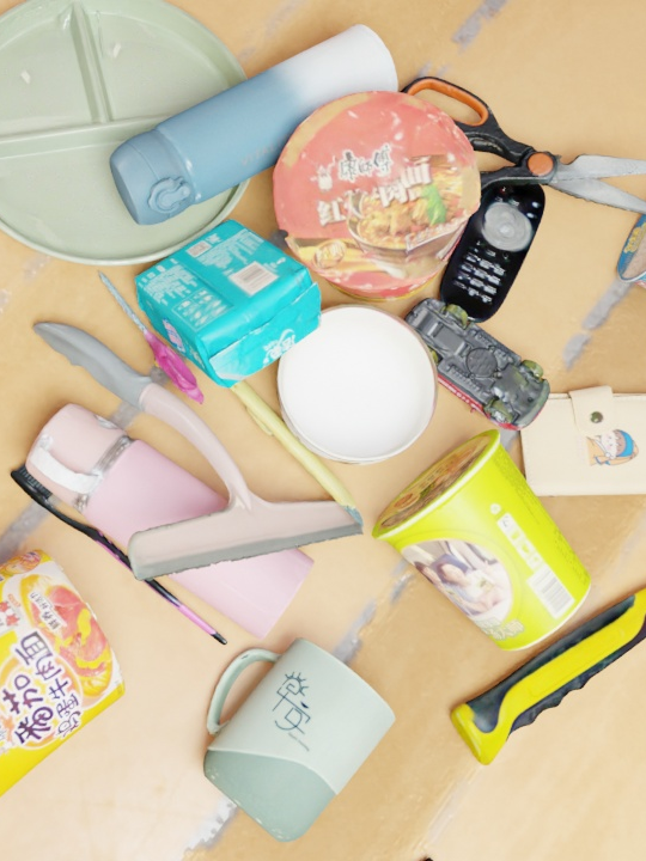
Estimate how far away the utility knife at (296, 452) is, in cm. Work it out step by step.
Opposite edges: (233, 384), (363, 521)
Actual size across the line of sight ≈ 13.3 cm
Size in pixels = √((363 − 233)² + (521 − 384)²) = 189 px
Focal length ≈ 1100 px
Depth = focal length × actual size ÷ size in pixels = 1100 × 13.3 ÷ 189 = 77.4 cm
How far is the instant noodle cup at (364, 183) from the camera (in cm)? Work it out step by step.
Opposite edges: (272, 189), (481, 189)
Actual size across the line of sight ≈ 14.8 cm
Size in pixels = 481 − 272 = 209 px
Depth = focal length × actual size ÷ size in pixels = 1100 × 14.8 ÷ 209 = 77.9 cm
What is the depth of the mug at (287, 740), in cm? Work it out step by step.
Opposite edges: (341, 661), (226, 796)
Actual size across the line of sight ≈ 11.5 cm
Size in pixels = √((341 − 226)² + (796 − 661)²) = 177 px
Depth = focal length × actual size ÷ size in pixels = 1100 × 11.5 ÷ 177 = 71.5 cm
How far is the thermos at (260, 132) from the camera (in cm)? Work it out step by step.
Opposite edges: (119, 194), (393, 58)
Actual size across the line of sight ≈ 21.9 cm
Size in pixels = √((393 − 119)² + (194 − 58)²) = 306 px
Depth = focal length × actual size ÷ size in pixels = 1100 × 21.9 ÷ 306 = 78.7 cm
